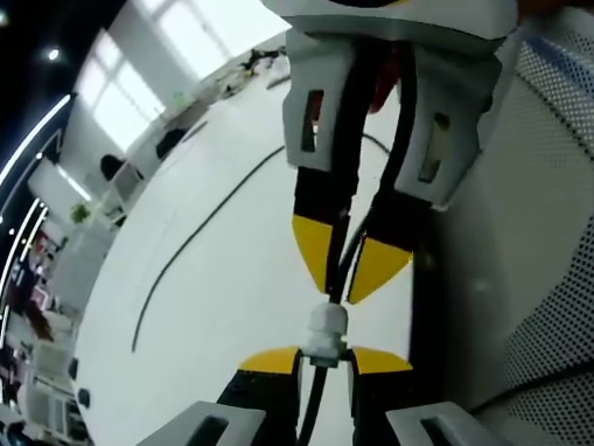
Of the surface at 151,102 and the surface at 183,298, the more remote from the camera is the surface at 151,102.
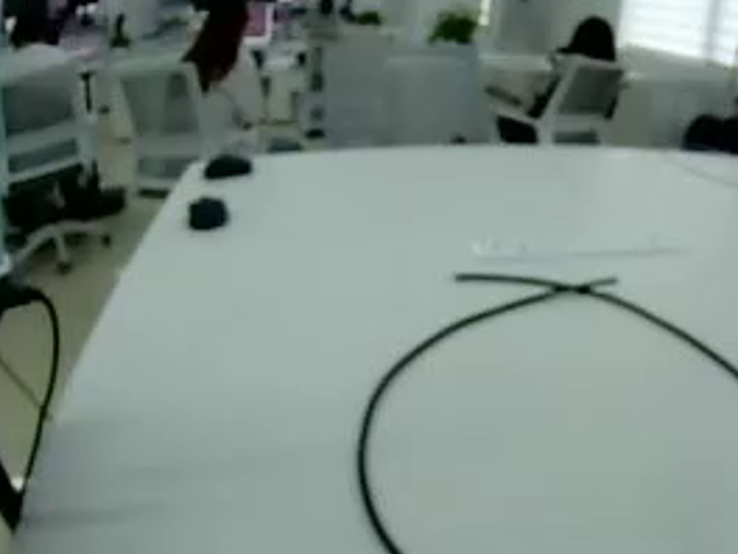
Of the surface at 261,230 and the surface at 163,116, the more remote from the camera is the surface at 163,116.
